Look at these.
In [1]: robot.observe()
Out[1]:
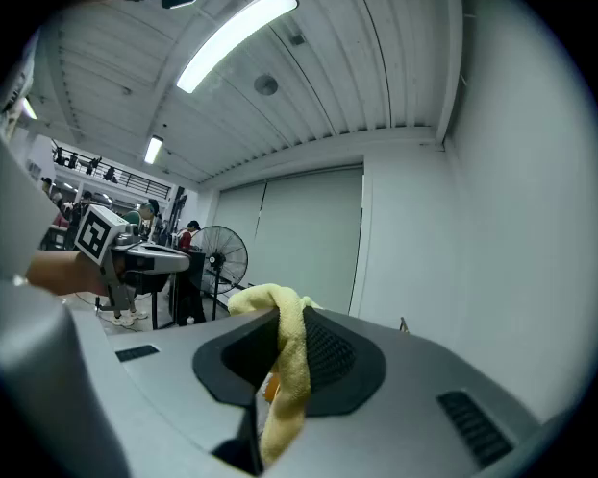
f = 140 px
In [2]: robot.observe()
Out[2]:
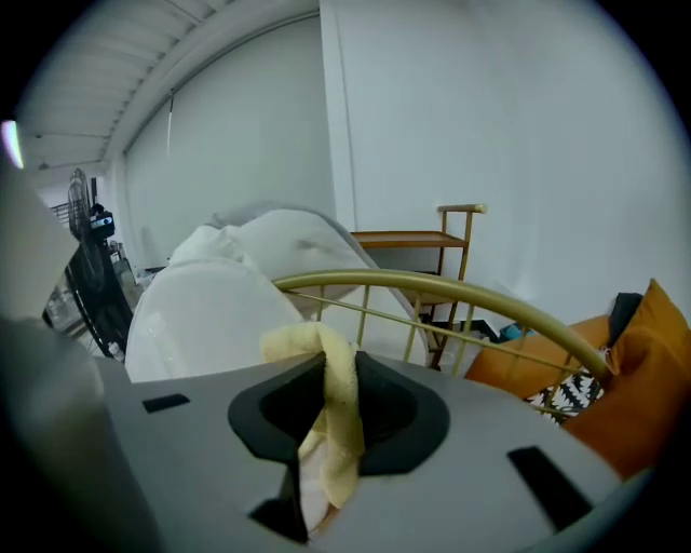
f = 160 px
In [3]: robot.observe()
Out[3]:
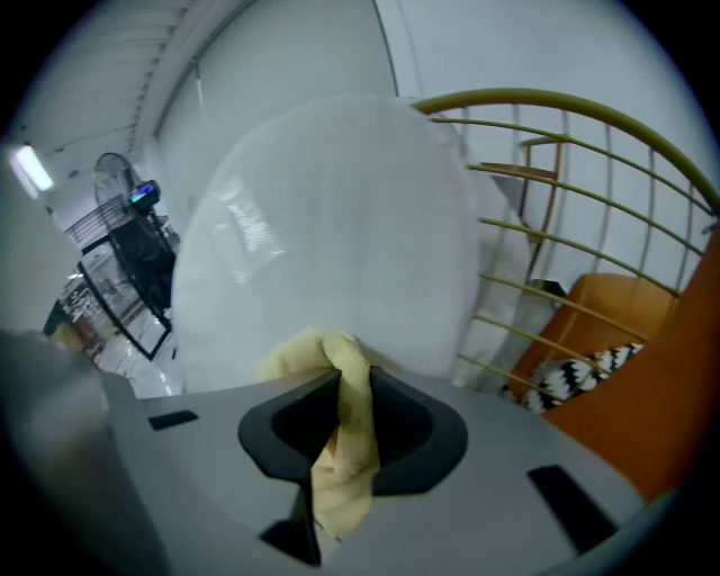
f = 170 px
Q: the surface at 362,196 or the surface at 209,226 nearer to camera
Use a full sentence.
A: Between the surface at 362,196 and the surface at 209,226, the lens is nearest to the surface at 362,196.
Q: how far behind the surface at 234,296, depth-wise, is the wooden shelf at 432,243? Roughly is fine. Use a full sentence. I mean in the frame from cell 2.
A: The offset in depth of the wooden shelf at 432,243 relative to the surface at 234,296 is 0.4 meters.
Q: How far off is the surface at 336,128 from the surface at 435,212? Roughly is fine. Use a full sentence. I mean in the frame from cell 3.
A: As the crow flies, the surface at 435,212 to the surface at 336,128 is 0.1 meters.
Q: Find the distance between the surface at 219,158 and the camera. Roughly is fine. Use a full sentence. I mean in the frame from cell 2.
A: The camera is separated from the surface at 219,158 by 0.9 meters.
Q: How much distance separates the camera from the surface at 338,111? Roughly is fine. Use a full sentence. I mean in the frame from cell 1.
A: From the look of it, the surface at 338,111 is 1.4 meters from the camera.
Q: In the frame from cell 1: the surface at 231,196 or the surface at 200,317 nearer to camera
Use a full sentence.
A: Between the surface at 231,196 and the surface at 200,317, the lens is nearest to the surface at 200,317.
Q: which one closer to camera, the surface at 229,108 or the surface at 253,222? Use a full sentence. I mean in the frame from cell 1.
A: From the camera's viewpoint, the closer of the surface at 229,108 and the surface at 253,222 is the surface at 229,108.
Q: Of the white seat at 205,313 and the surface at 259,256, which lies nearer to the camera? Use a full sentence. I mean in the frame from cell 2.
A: Of the white seat at 205,313 and the surface at 259,256, the one in front from the camera's view is the white seat at 205,313.
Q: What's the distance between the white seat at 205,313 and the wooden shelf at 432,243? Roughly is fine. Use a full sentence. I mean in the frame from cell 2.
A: Between the white seat at 205,313 and the wooden shelf at 432,243, the distance is 0.6 meters.
